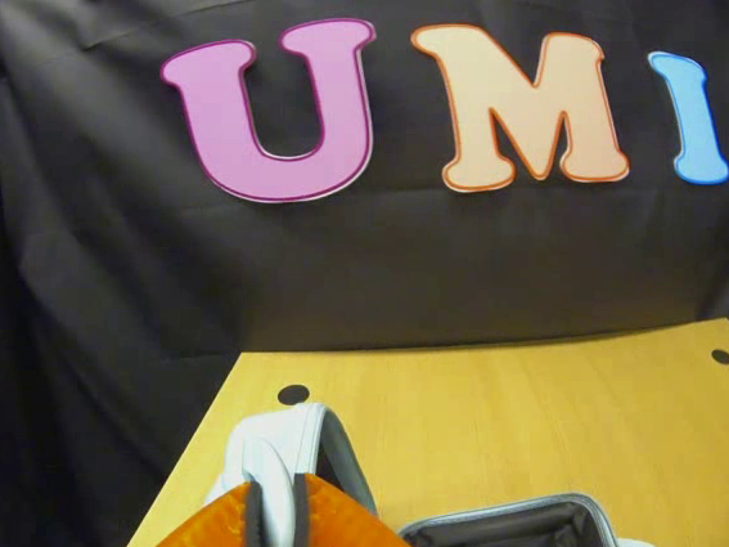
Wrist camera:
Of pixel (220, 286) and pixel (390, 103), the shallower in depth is pixel (390, 103).
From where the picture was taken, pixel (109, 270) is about 69.2 centimeters away.
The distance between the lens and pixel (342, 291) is 71.1 centimeters.
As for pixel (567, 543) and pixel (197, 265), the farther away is pixel (197, 265).
